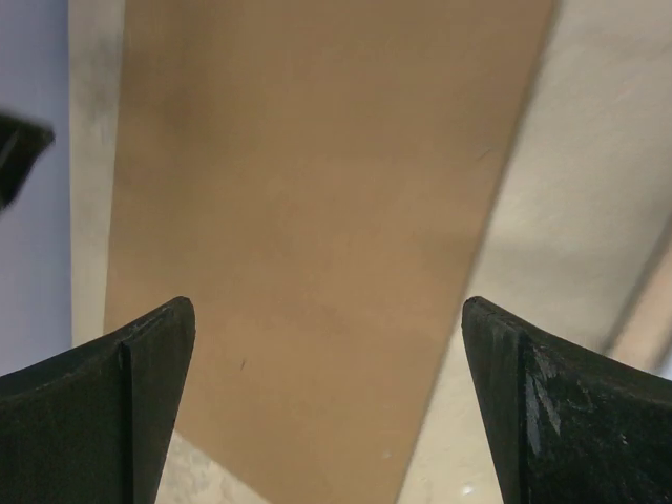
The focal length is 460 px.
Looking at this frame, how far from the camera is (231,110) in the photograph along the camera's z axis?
309 millimetres

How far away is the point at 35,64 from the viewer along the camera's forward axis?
416 mm

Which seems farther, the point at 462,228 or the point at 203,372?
the point at 203,372

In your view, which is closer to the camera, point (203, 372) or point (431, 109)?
point (431, 109)

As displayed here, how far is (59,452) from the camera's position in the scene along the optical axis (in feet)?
0.244

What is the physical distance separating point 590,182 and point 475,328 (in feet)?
0.376

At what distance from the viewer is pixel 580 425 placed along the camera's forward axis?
3.11 inches

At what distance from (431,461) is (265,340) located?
0.445 ft

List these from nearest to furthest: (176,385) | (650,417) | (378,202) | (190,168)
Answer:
(650,417) < (176,385) < (378,202) < (190,168)

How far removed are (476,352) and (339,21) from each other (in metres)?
0.205

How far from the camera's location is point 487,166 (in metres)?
0.229

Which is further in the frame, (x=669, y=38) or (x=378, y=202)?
(x=378, y=202)

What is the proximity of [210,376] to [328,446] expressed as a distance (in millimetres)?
113

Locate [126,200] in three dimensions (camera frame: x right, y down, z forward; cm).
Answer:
(-17.6, -4.4, 38.2)

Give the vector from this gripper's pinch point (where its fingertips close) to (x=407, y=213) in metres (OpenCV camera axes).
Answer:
(0.043, -0.039, 0.105)

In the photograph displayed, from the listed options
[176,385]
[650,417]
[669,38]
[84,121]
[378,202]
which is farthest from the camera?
[84,121]

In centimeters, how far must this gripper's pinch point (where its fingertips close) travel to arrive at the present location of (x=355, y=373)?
15.2

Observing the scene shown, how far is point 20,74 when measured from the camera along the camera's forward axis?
1.339 feet

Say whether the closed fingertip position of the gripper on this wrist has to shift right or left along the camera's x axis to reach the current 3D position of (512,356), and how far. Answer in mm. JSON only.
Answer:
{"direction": "right", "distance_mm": 45}

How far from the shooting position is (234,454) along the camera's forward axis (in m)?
0.360

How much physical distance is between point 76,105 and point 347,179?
282mm

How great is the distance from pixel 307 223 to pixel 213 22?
0.494 ft

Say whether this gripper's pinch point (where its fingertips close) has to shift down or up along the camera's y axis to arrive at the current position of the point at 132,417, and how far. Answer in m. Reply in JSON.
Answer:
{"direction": "down", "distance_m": 0.020}

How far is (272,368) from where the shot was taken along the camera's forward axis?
0.324 m

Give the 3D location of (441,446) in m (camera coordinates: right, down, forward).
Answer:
(0.062, 0.114, 0.265)

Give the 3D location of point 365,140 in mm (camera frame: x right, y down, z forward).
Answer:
(17, -64, 261)

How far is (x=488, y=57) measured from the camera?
221 mm
